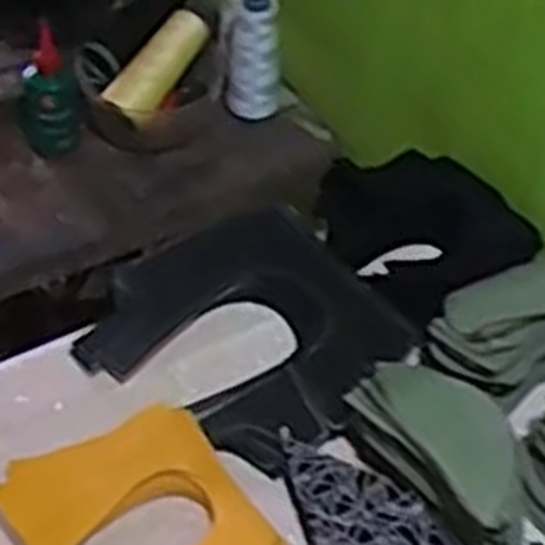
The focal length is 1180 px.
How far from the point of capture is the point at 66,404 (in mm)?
791

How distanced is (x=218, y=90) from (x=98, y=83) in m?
0.102

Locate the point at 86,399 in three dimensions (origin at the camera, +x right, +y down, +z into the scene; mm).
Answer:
(-124, 84, 795)

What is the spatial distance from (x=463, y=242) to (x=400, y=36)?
194mm

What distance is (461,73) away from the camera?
2.975 ft

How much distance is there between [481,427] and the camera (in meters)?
0.699

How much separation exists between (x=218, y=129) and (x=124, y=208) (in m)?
0.104

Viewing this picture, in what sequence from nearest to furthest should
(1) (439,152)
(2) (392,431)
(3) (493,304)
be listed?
(2) (392,431) < (3) (493,304) < (1) (439,152)

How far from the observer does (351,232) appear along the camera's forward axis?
897 millimetres

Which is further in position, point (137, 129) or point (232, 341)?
point (137, 129)

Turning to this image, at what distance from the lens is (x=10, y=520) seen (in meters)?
0.720

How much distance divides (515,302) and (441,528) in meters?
0.162

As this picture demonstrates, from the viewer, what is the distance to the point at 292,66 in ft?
3.582

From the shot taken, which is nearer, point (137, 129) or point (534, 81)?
point (534, 81)

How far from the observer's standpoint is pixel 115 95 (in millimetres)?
958

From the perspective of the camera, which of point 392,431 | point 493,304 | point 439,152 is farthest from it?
point 439,152

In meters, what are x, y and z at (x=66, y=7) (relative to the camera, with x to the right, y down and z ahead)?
(-0.183, -0.235, 1.026)

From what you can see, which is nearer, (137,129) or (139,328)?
(139,328)

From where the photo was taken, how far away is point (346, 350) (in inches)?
32.04

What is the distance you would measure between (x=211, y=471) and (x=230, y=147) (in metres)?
0.326

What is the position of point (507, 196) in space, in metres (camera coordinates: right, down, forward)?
(0.175, -0.057, 0.885)

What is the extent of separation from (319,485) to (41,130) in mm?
400

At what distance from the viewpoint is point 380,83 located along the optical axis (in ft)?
3.238
